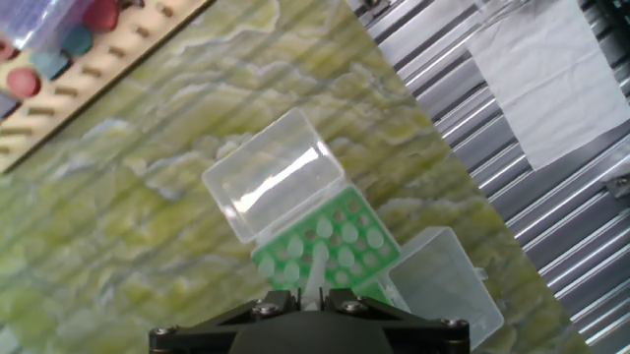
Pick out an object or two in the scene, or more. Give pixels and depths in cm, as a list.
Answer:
- desk (129, 216): 56.2 cm
- green rack (330, 245): 42.4 cm

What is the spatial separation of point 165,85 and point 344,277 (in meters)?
0.315

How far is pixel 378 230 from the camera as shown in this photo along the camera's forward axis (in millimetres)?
417

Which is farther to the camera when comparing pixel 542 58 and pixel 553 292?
pixel 553 292

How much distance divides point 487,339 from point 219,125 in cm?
44.3

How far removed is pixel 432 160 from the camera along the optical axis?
55.3 cm

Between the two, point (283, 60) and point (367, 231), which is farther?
point (283, 60)

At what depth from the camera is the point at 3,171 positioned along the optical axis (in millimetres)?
546

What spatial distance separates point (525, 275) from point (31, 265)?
0.633 meters

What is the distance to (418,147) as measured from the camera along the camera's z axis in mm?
551

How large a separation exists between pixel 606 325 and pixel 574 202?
0.176 metres

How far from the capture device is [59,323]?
58.1cm

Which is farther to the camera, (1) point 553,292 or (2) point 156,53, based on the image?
(1) point 553,292

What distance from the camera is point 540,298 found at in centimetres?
57.8

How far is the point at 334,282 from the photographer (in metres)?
0.435

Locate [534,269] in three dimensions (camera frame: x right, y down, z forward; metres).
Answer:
(0.277, 0.125, 0.573)

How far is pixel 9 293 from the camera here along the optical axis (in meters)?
0.575

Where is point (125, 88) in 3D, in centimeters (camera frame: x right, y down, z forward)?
(-23.4, -10.2, 54.2)
